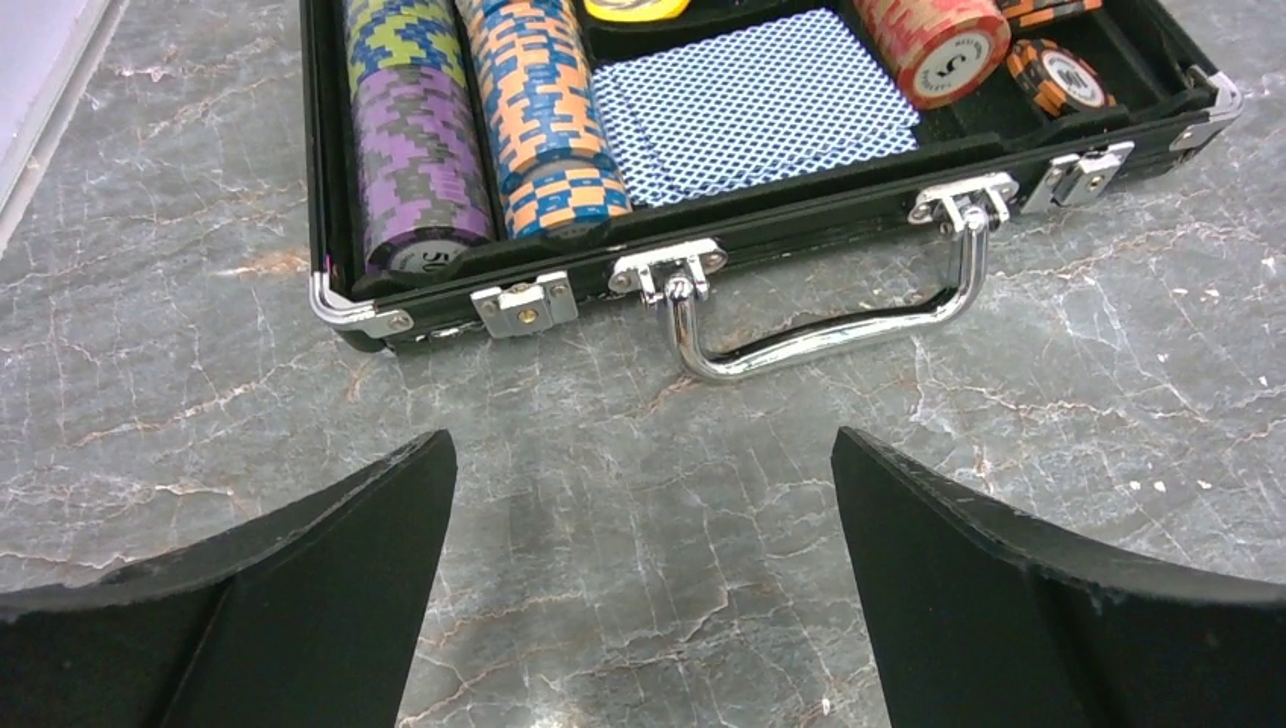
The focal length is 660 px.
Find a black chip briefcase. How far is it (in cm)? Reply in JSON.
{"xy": [804, 205], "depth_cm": 19.6}
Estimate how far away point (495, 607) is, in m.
0.19
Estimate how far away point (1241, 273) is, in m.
0.23
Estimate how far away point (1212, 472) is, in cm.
19.7
